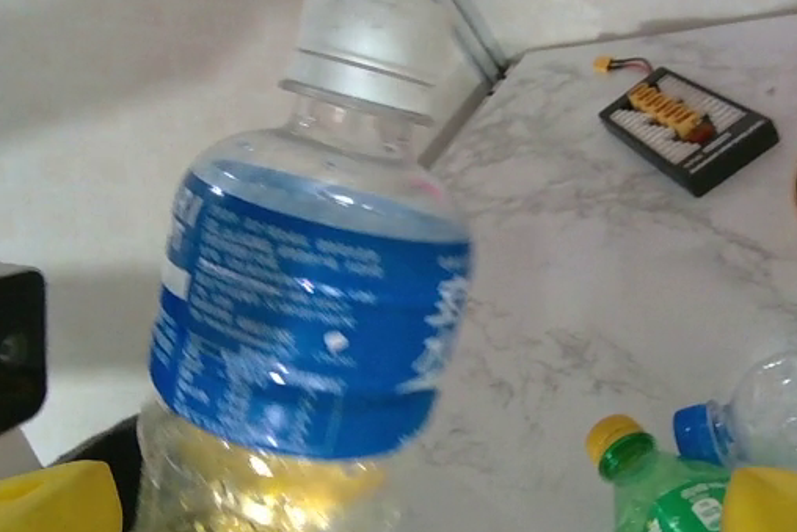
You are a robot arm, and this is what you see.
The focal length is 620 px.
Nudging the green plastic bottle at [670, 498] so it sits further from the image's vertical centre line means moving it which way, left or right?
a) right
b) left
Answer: a) right
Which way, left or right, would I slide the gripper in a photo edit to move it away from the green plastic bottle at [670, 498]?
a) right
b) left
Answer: b) left
